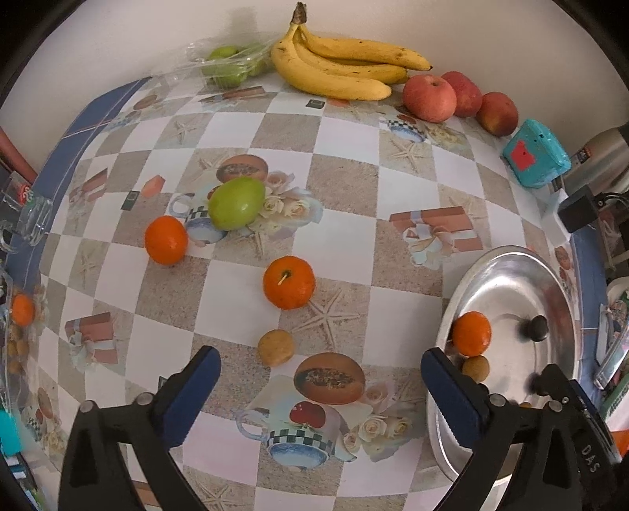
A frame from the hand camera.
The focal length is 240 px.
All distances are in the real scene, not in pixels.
range the point at (327, 244) to the point at (451, 352):
140mm.
range to the point at (223, 150):
218mm.
farther from lens, the point at (327, 244) or the point at (167, 111):
The point at (167, 111).
the point at (451, 352) distance from lens:
175mm.
